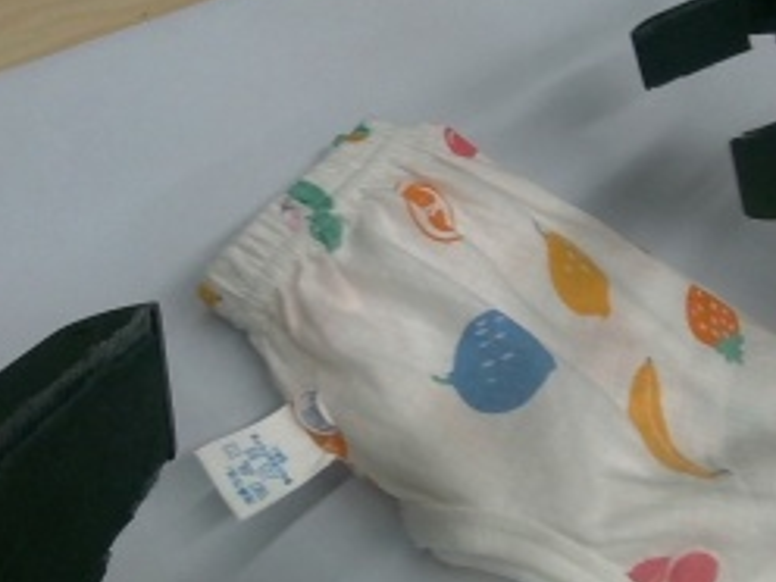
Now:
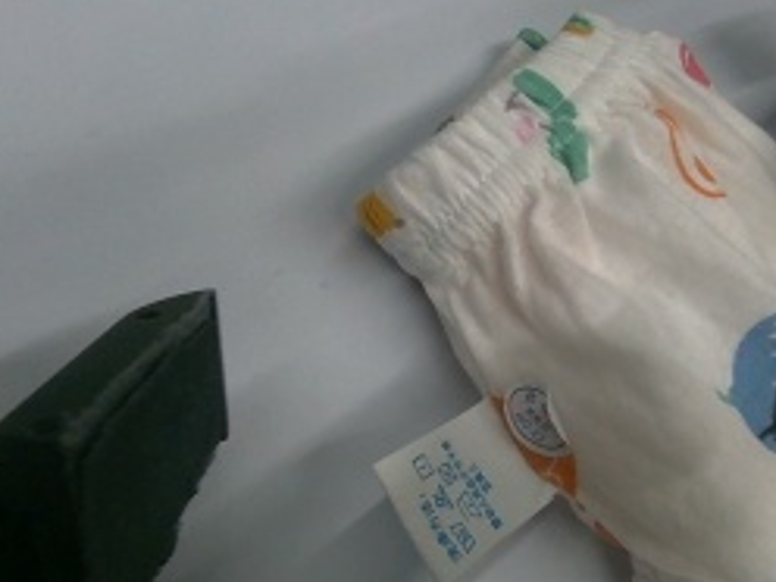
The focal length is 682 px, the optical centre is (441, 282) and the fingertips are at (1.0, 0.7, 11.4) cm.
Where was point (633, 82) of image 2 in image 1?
[391, 170]
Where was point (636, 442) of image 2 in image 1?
[377, 417]
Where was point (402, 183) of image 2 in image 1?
[215, 273]
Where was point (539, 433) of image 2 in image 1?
[318, 421]
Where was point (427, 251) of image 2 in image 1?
[241, 314]
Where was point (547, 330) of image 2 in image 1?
[315, 353]
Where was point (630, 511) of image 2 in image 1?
[381, 464]
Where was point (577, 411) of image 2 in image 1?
[336, 402]
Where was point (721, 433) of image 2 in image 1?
[431, 402]
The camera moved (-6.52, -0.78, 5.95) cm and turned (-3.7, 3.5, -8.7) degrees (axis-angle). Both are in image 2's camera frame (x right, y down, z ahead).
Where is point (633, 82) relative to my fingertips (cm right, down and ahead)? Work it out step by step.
Same point in image 1: (391, 170)
Lens distortion: small
Without the rotation = (391, 170) rotated by (3.7, -3.5, 8.7) degrees = (369, 114)
Parallax in x = 369 − 633 = -264 px
Pixels from centre = 369 − 441 = -72 px
Depth = (focal length × move right − pixels from centre × move ahead) / parallax = (682 × (-6.52) − (-72) × 5.95) / (-264) = (-4446.64 − (-428.4)) / (-264) = -4018.24 / (-264) = 15.2 cm
Right of the camera = (x − centre x) × depth / focal length = (633 − 441) × 15.2 / 682 = 4.3 cm
Down from the camera = (y − centre y) × depth / focal length = (82 − 282) × 15.2 / 682 = -4.5 cm
From the fingertips = (right, down, depth) − fingertips = (4.3, -4.5, 15.2) − (1.0, 0.7, 11.4) = (3.3, -5.2, 3.8) cm
Between the fingers? no
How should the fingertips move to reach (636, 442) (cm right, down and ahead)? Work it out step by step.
Same point in image 1: (377, 417)
Lens distortion: small
Without the rotation = (377, 417) rotated by (3.7, -3.5, 8.7) degrees = (319, 359)
Parallax in x = 319 − 636 = -317 px
Pixels from centre = 319 − 441 = -122 px
Depth = (focal length × move right − pixels from centre × move ahead) / parallax = (682 × (-6.52) − (-122) × 5.95) / (-317) = (-4446.64 − (-725.9)) / (-317) = -3720.74 / (-317) = 11.7 cm
Right of the camera = (x − centre x) × depth / focal length = (636 − 441) × 11.7 / 682 = 3.3 cm
Down from the camera = (y − centre y) × depth / focal length = (442 − 282) × 11.7 / 682 = 2.7 cm
From the fingertips = (right, down, depth) − fingertips = (3.3, 2.7, 11.7) − (1.0, 0.7, 11.4) = (2.3, 2.0, 0.3) cm
Between the fingers? no
